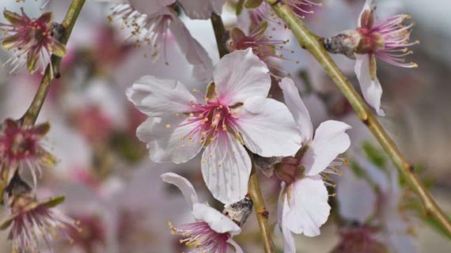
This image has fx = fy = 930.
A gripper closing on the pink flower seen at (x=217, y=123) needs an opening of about 38 mm.
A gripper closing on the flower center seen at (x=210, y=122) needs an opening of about 16 mm.
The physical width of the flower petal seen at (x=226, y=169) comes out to 11 mm.
